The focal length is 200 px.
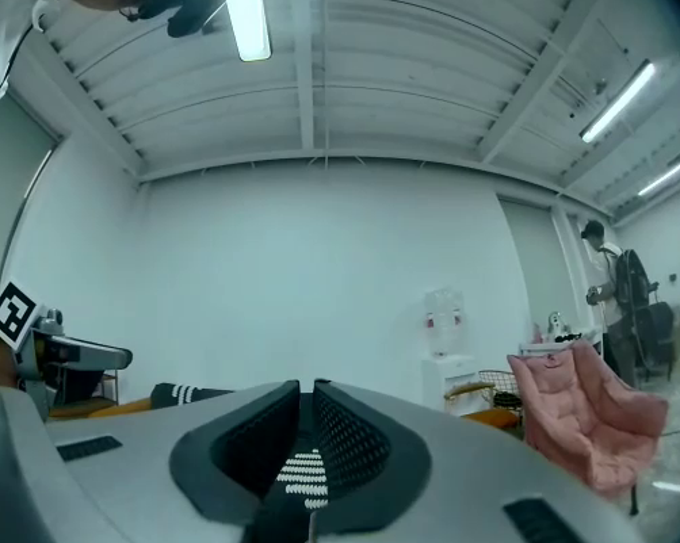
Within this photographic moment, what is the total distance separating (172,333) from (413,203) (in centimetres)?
245.5

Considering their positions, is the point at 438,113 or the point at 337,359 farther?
the point at 438,113

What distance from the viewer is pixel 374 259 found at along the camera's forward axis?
167.7 centimetres

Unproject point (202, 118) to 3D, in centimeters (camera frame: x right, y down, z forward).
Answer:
(-119.0, -141.7, 133.9)

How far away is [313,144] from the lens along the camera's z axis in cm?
169.6

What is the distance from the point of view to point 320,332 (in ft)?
4.728

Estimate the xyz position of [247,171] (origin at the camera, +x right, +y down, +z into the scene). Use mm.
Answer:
(-935, -1056, 1854)

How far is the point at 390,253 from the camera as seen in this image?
1.710 m

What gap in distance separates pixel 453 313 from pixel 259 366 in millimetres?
1422

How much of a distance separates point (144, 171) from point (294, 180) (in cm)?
176.6

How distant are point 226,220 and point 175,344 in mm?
1177

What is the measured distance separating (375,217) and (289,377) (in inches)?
58.96

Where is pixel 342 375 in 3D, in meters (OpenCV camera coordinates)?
(0.028, 0.744, 1.360)

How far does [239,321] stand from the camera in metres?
1.391

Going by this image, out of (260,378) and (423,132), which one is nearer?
(260,378)

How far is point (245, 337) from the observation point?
4.460ft

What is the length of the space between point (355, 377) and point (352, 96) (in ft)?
7.352

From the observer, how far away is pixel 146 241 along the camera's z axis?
149.0cm

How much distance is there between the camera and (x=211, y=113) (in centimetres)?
132.5

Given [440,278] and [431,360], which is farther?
[440,278]

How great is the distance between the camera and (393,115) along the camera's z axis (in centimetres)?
165.0
